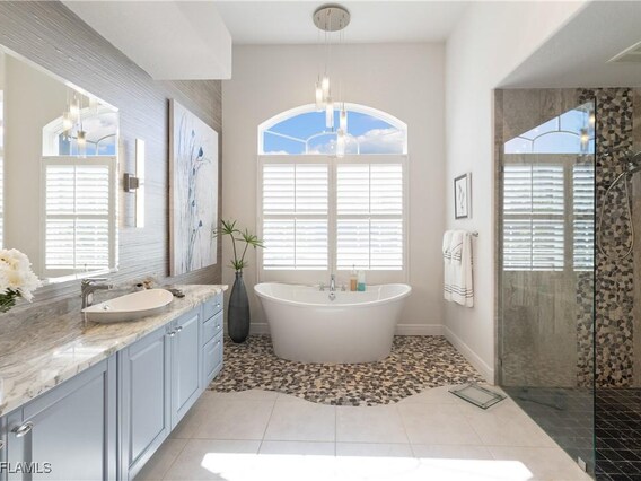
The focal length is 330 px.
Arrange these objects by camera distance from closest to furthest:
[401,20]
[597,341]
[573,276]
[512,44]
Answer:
1. [573,276]
2. [512,44]
3. [597,341]
4. [401,20]

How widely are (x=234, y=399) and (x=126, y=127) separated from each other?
218 centimetres

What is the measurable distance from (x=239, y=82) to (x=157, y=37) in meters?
2.06

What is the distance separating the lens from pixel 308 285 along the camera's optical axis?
4.08 meters

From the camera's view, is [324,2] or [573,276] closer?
[573,276]

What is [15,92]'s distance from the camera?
5.34 feet

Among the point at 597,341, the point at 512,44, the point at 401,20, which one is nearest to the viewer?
the point at 512,44

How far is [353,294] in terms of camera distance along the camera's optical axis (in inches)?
152

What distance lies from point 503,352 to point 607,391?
0.95 metres

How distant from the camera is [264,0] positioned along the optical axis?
3242mm

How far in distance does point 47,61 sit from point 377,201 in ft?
10.3

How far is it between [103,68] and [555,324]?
11.2 ft

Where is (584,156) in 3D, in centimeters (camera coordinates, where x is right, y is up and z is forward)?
(150, 48, 182)

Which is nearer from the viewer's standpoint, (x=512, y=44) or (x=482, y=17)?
(x=512, y=44)

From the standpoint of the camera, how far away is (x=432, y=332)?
402 centimetres

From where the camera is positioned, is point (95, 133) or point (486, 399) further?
point (486, 399)

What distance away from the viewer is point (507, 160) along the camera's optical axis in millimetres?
2627

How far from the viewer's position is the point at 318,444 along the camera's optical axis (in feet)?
6.73

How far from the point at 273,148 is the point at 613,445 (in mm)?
4117

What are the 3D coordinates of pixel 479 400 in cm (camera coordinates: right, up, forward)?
(122, -122, 250)

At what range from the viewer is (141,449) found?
5.44ft

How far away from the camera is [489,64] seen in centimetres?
277

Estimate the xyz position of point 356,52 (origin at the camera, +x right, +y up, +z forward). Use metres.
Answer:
(0.44, 2.28, 4.02)
